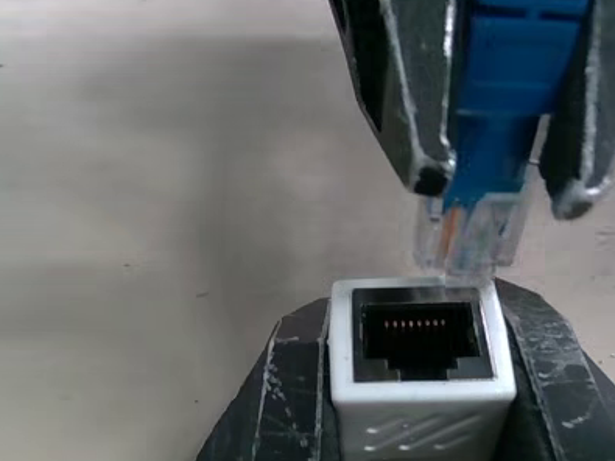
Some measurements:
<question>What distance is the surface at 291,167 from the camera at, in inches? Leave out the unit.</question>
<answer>5.3</answer>
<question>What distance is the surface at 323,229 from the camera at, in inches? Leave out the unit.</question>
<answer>4.8</answer>
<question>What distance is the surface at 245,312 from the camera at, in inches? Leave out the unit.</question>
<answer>4.2</answer>
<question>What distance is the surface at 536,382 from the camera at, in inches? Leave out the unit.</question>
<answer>2.6</answer>
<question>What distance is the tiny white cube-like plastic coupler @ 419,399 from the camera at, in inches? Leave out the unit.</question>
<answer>2.6</answer>
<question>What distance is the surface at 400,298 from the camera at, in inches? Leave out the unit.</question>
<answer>3.1</answer>
